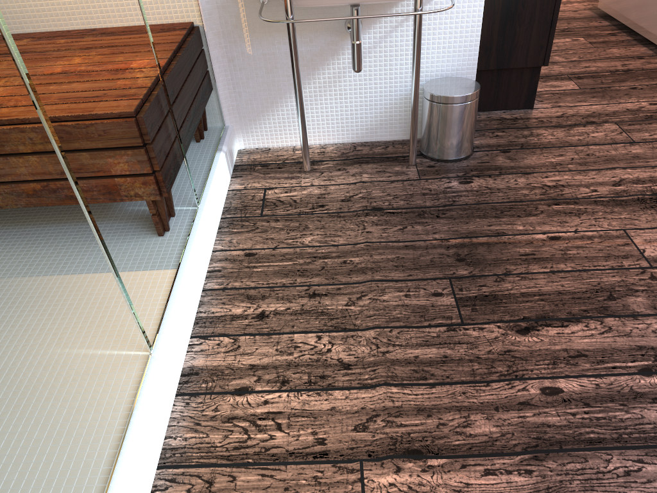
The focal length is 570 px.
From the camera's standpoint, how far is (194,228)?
5.86 ft

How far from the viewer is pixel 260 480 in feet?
4.06

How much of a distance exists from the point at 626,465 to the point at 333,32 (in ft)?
5.82

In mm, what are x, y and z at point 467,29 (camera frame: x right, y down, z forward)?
(538, -929, 2201)

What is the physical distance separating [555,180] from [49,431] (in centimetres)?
189

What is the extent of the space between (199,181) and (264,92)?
0.65 meters

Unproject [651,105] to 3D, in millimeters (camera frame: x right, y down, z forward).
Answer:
(1494, -756, 2629)

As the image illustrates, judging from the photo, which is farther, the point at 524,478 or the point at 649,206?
the point at 649,206

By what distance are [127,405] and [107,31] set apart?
31.5 inches

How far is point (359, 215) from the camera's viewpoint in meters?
2.03

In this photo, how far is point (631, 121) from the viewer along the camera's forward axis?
2.51 m

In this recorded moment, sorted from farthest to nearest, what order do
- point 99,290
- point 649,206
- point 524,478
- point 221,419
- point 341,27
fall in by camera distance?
point 341,27 > point 649,206 > point 221,419 > point 524,478 > point 99,290

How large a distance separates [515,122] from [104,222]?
2017mm

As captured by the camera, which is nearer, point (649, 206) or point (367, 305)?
point (367, 305)

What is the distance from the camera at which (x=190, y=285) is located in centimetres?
161

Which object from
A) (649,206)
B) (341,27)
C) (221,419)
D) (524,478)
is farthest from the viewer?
(341,27)

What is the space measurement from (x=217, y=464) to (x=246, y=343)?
0.37 metres

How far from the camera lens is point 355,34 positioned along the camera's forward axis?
6.36 feet

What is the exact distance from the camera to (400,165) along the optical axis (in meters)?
2.31

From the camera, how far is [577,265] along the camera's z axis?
1729 mm

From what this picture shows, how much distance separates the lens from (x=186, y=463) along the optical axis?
1281 millimetres

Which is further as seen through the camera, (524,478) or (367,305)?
(367,305)

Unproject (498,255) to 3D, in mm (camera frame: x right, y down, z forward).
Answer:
(537, -42, 1791)
